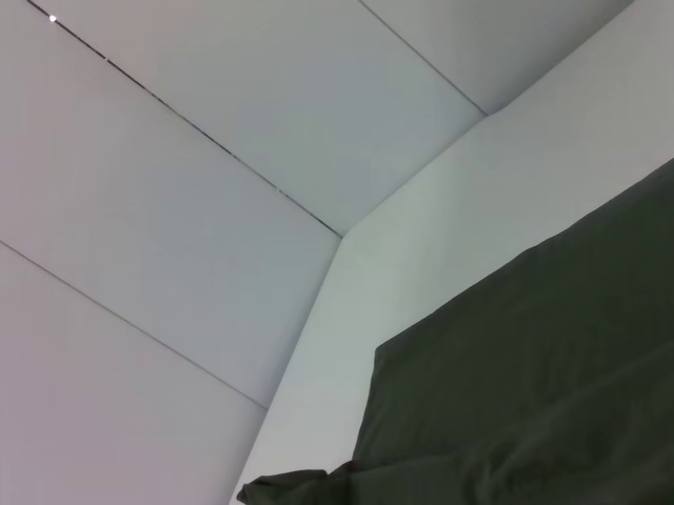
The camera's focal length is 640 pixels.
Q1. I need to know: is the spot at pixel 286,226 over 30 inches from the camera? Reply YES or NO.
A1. YES.

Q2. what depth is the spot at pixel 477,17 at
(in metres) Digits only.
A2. 0.904

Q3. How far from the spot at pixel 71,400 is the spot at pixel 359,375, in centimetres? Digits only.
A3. 40.2

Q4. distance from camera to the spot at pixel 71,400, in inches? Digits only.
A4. 34.7

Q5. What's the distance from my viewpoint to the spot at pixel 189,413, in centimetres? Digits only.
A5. 96.9

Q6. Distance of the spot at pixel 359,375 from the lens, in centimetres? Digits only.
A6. 81.2

